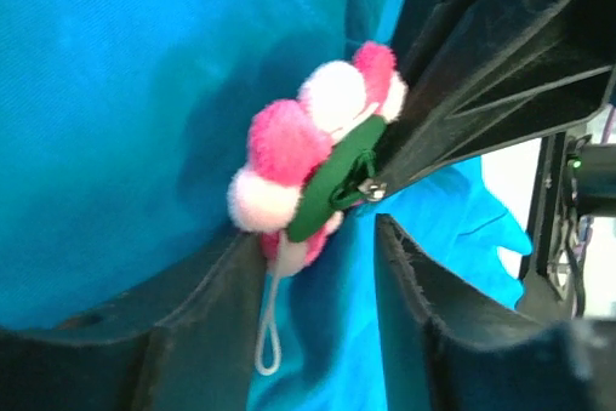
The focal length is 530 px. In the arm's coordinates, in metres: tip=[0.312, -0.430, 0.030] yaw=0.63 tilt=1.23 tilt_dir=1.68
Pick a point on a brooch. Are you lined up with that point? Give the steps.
Brooch: at (292, 150)
Where the gripper would land if lowered straight down: (318, 221)
Gap right in the image ~ -0.033 m
Gap up in the image ~ 0.017 m
Image right, in the arm's axes = (cos(yaw), sin(yaw)) = (cos(0.63), sin(0.63)) = (0.808, 0.589)
Image up, in the arm's axes = (-sin(yaw), cos(yaw)) = (-0.589, 0.808)
Move = gap right * image right + gap up * image up = -0.033 * (0.808, 0.589) + 0.017 * (-0.589, 0.808) = (-0.037, -0.006) m
Target = tip + move = (0.312, -0.430) + (-0.037, -0.006) = (0.275, -0.436) m
Length of the move = sqrt((-0.037)**2 + (-0.006)**2) = 0.037 m
Lined up (within 0.02 m)? 0.037 >= 0.02, so no
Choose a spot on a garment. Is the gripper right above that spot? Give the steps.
Garment: at (7, 46)
Where the gripper would land if lowered straight down: (318, 221)
Gap right in the image ~ -0.078 m
Gap up in the image ~ 0.034 m
Image right, in the arm's axes = (cos(yaw), sin(yaw)) = (cos(0.63), sin(0.63)) = (0.808, 0.589)
Image up, in the arm's axes = (-sin(yaw), cos(yaw)) = (-0.589, 0.808)
Move = gap right * image right + gap up * image up = -0.078 * (0.808, 0.589) + 0.034 * (-0.589, 0.808) = (-0.083, -0.018) m
Target = tip + move = (0.312, -0.430) + (-0.083, -0.018) = (0.229, -0.448) m
Length of the move = sqrt((-0.083)**2 + (-0.018)**2) = 0.085 m
Lined up (within 0.02 m)? 0.085 >= 0.02, so no
